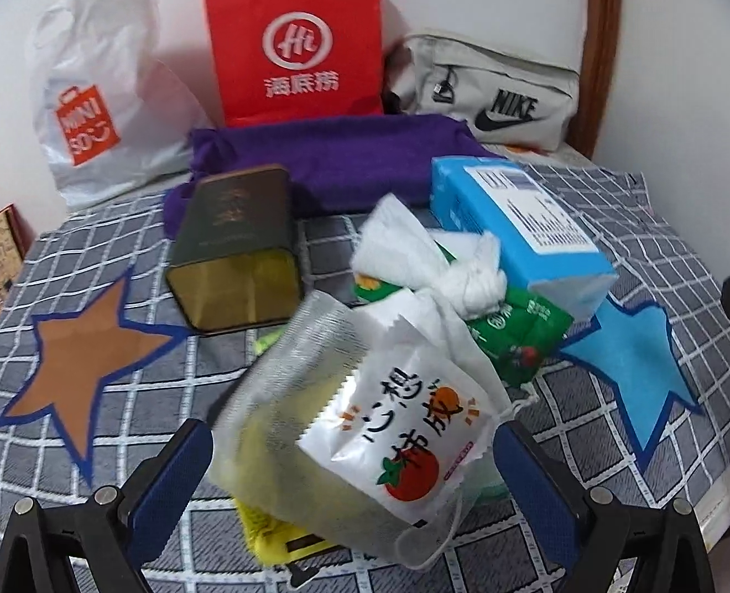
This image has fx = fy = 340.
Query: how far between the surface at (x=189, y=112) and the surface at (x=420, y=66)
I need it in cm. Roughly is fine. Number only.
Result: 33
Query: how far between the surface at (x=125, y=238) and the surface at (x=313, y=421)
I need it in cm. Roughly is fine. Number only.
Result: 32
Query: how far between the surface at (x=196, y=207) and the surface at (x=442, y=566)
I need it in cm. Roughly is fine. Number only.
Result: 27
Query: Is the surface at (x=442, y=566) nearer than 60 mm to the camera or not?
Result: nope
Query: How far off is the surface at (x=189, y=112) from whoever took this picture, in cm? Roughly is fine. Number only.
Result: 37
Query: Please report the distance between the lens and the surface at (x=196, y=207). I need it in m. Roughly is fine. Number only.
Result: 0.22
